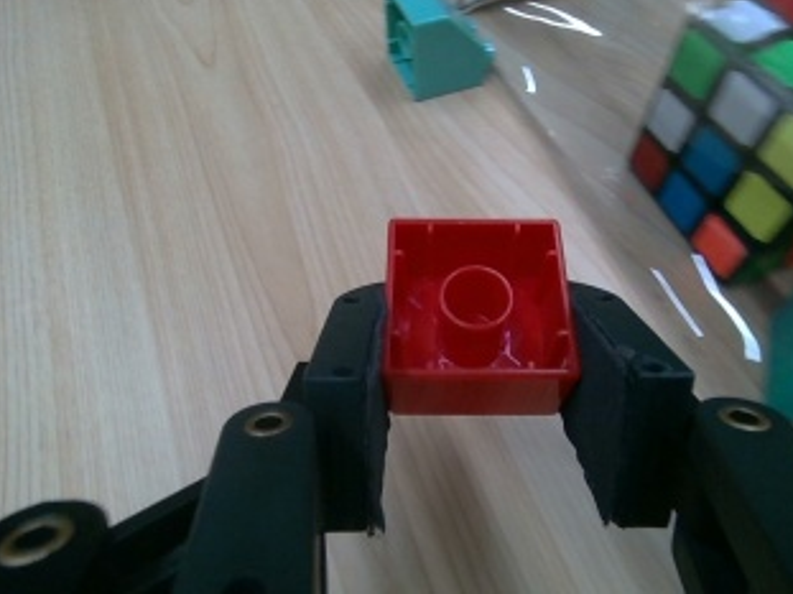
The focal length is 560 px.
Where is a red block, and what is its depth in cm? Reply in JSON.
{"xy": [478, 345], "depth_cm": 8.8}
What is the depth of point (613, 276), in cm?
16.7
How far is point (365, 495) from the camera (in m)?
0.07
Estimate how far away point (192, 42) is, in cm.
22.9
